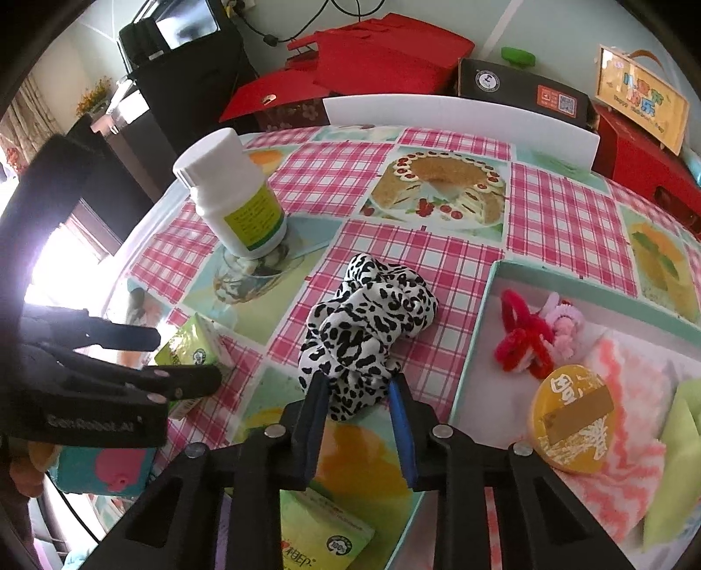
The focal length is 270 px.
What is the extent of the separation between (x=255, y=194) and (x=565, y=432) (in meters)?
0.223

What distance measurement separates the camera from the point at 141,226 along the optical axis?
30.9 centimetres

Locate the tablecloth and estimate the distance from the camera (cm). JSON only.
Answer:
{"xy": [438, 342], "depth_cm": 14.3}

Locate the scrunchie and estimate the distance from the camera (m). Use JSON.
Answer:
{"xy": [368, 320], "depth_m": 0.118}

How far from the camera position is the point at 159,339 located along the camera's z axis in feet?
0.554

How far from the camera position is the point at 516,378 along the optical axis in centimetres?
11.8

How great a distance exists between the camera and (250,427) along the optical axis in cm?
14.0

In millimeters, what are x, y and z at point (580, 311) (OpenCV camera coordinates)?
(131, 1, 116)

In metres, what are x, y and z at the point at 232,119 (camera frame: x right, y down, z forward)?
(-0.306, -0.475, 0.499)

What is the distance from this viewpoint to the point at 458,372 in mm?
132

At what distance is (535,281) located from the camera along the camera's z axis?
0.120 m

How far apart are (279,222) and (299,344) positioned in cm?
10.2

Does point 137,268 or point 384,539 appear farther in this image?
point 137,268

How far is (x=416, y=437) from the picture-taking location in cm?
7.6

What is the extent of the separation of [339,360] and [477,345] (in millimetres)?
72

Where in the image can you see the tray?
(478, 333)

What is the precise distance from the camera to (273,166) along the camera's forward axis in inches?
11.12

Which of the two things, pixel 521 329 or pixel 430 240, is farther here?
pixel 430 240

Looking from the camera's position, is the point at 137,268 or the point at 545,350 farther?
the point at 137,268

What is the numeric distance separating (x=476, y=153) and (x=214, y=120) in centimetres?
60.9
